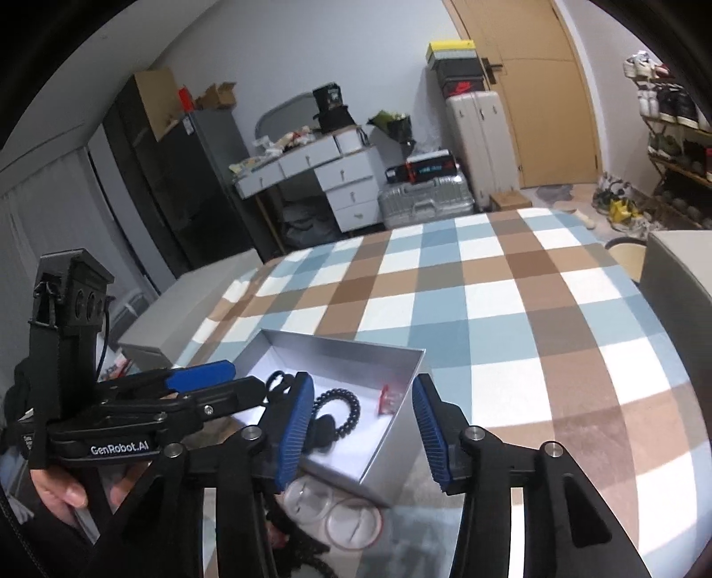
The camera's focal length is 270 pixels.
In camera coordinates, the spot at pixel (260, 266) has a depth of 67 cm.
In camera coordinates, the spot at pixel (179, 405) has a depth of 11 cm.
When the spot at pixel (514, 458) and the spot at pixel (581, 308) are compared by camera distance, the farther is the spot at pixel (581, 308).
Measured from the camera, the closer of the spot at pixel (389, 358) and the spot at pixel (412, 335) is the spot at pixel (389, 358).
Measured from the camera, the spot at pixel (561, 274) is 27 cm away.
